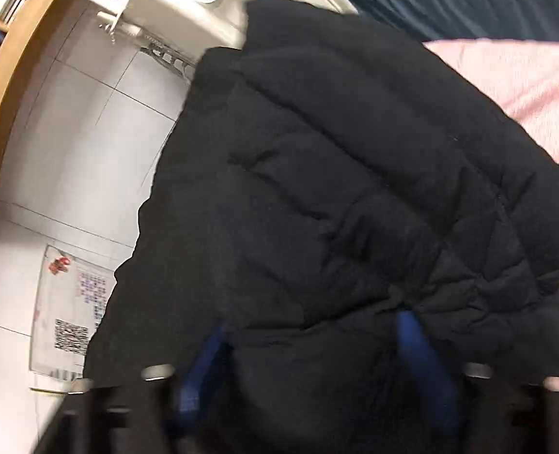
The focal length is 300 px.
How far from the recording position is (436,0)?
24.50 inches

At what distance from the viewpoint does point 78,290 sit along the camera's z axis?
3.199ft

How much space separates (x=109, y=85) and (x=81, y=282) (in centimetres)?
80.1

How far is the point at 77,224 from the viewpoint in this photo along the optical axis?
1136mm

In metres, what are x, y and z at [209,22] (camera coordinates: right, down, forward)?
(-0.165, -0.436, 0.518)

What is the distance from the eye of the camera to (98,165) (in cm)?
110.1

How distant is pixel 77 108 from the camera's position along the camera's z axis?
0.933 metres

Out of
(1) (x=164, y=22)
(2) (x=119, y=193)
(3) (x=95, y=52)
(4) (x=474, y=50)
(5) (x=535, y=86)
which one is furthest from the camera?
(2) (x=119, y=193)

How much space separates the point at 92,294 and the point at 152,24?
3.293ft

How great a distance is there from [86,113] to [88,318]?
2.608 feet

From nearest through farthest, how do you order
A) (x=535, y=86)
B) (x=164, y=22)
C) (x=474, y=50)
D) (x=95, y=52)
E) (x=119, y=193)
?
(x=535, y=86) → (x=474, y=50) → (x=164, y=22) → (x=95, y=52) → (x=119, y=193)

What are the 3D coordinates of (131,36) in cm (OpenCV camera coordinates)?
(-38.6, -47.1, 56.3)

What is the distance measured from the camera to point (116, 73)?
0.955 meters

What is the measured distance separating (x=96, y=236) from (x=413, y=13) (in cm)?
159.9

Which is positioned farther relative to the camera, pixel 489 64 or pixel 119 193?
pixel 119 193

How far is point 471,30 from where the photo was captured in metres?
0.641

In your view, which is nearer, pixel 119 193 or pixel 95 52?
pixel 95 52

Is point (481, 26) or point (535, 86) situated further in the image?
point (481, 26)

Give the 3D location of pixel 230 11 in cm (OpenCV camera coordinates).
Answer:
(-12.5, -47.7, 53.1)

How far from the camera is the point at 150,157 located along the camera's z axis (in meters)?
1.213

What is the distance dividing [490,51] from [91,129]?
1306 mm

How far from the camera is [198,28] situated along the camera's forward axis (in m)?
0.518

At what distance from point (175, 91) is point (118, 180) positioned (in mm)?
455
